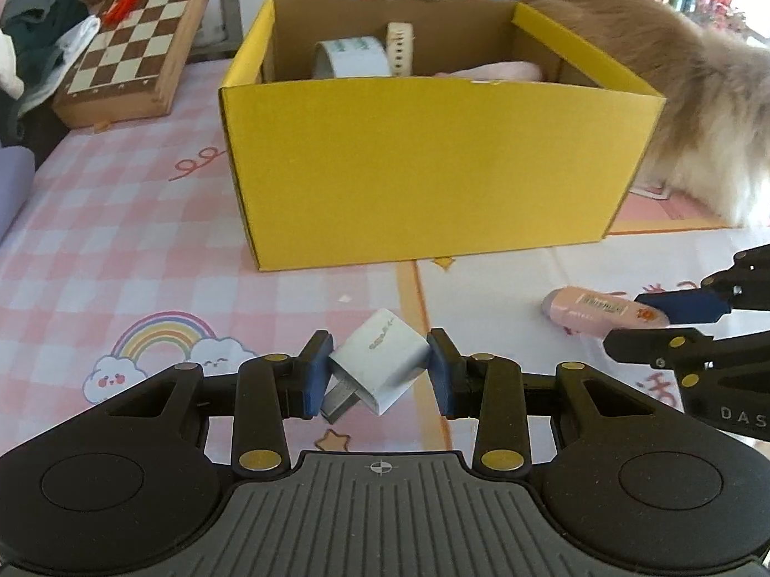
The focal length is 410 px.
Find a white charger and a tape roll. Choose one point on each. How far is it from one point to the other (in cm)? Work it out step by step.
White charger: pixel (379, 364), depth ≈ 12.8 cm
Tape roll: pixel (352, 60), depth ≈ 29.2 cm
Gap across the image ≈ 17.7 cm
Depth gap = 29.2 - 12.8 = 16.4 cm
Straight-line distance = sqrt(gap across the image^2 + depth gap^2) = sqrt(17.7^2 + 16.4^2) = 24.1 cm
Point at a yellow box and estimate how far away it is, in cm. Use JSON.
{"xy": [426, 156], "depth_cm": 19.7}
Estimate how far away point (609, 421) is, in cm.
6.6
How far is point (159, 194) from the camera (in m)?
0.289
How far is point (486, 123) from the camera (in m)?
0.188
